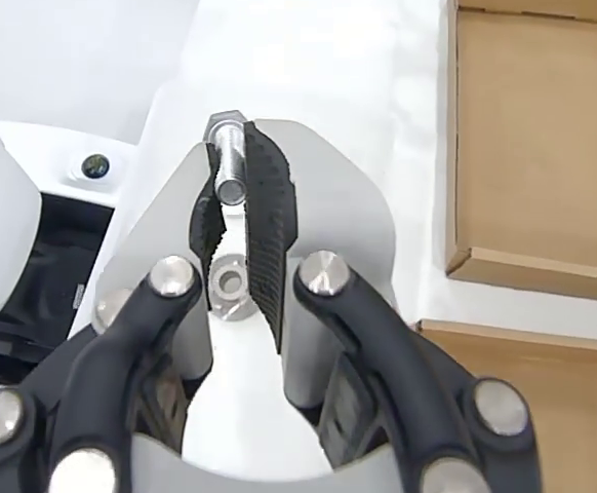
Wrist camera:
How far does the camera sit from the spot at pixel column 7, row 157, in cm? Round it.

Around 44 cm.

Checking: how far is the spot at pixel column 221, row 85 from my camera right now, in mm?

It's 491 mm away.

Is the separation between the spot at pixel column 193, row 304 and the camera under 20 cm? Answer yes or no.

yes

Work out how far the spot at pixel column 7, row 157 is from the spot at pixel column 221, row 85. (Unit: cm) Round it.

About 21 cm apart.

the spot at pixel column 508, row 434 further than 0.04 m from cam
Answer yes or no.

yes

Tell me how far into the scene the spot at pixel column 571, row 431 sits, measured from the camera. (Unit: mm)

About 400 mm from the camera.

